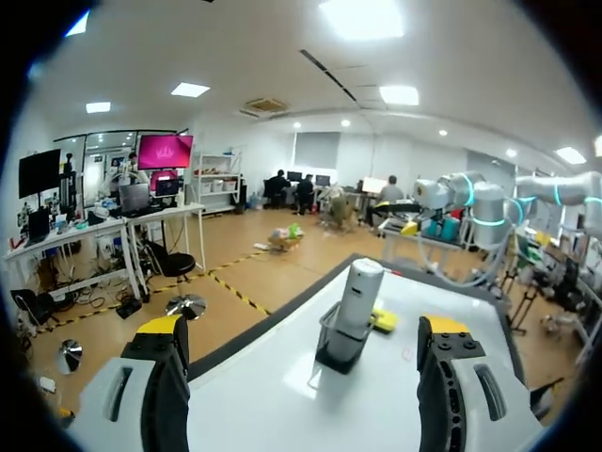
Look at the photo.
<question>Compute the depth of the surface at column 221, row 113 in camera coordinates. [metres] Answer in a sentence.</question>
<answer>The depth is 4.02 metres.</answer>
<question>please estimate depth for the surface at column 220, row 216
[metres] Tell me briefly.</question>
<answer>Somewhere near 4.50 metres.</answer>
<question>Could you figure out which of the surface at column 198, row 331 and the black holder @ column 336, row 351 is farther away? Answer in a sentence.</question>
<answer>The surface at column 198, row 331 lies farther out.</answer>
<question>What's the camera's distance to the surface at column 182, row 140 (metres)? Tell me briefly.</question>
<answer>About 1.65 metres.</answer>
